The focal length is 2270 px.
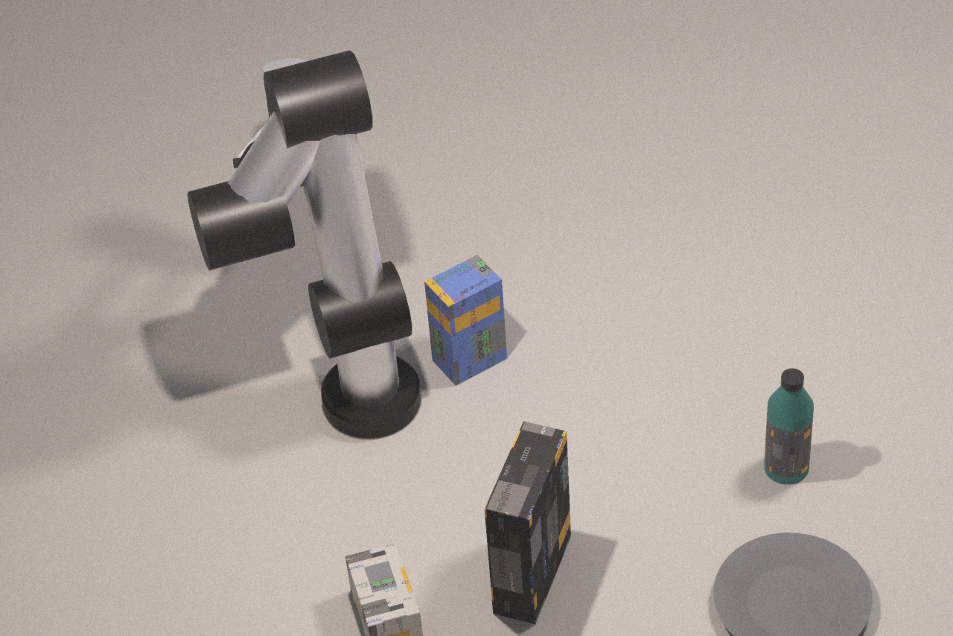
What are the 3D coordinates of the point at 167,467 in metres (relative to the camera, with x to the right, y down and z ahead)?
(-0.433, 0.209, 3.185)

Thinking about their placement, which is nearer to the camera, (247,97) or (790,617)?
(790,617)

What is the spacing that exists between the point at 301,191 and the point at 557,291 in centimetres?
46.3

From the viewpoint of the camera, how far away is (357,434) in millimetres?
3195

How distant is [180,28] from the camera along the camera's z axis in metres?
3.864

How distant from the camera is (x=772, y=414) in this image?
3.020m

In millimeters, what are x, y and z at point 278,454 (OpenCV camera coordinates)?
(-277, 192, 3190)

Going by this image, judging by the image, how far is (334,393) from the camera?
126.65 inches

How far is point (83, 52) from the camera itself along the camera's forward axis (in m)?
3.834

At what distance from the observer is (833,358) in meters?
3.258

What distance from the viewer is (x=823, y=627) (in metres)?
2.930

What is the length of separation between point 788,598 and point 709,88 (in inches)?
40.51

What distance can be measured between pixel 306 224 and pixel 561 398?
0.539 m

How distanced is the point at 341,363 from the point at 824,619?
2.452 feet

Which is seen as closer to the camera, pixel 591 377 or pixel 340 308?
pixel 340 308

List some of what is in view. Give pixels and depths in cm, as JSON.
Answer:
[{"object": "box", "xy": [466, 319], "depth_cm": 318.4}, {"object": "plate", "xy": [792, 588], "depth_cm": 297.5}]

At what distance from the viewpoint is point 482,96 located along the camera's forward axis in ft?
12.135

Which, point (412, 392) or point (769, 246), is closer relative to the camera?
point (412, 392)
